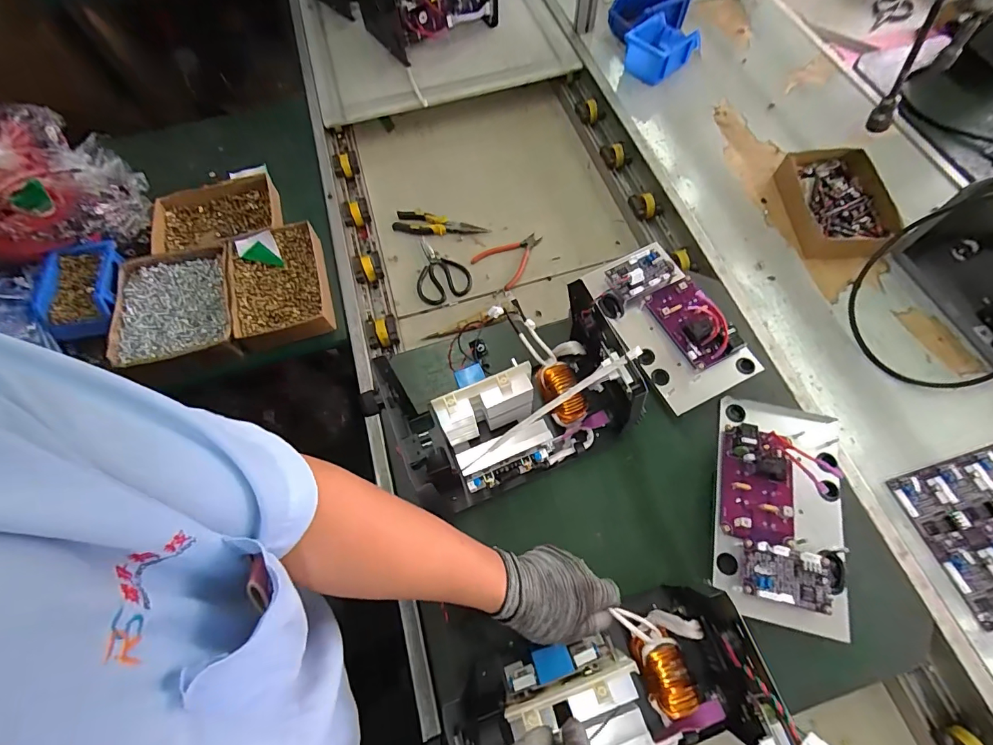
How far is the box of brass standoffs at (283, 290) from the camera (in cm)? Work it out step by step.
Edges: (272, 229), (294, 342)
Actual size ≈ 19.6 cm
Apparent size = √((294 − 272)² + (342 − 229)²) = 115 px
Focal length ≈ 440 px
Distance = focal length × actual size ÷ apparent size = 440 × 19.6 ÷ 115 = 75.0 cm
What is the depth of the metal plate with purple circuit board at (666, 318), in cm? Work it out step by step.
Edges: (592, 270), (725, 392)
Actual size ≈ 26.4 cm
Apparent size = √((725 − 592)² + (392 − 270)²) = 180 px
Distance = focal length × actual size ÷ apparent size = 440 × 26.4 ÷ 180 = 64.5 cm
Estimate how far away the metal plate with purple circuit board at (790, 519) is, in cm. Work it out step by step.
Edges: (782, 408), (782, 627)
Actual size ≈ 26.8 cm
Apparent size = 627 − 408 = 219 px
Distance = focal length × actual size ÷ apparent size = 440 × 26.8 ÷ 219 = 53.8 cm
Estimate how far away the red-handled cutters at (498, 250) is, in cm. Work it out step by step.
Edges: (541, 240), (503, 286)
Actual size ≈ 12.0 cm
Apparent size = √((541 − 503)² + (286 − 240)²) = 60 px
Distance = focal length × actual size ÷ apparent size = 440 × 12.0 ÷ 60 = 88.0 cm
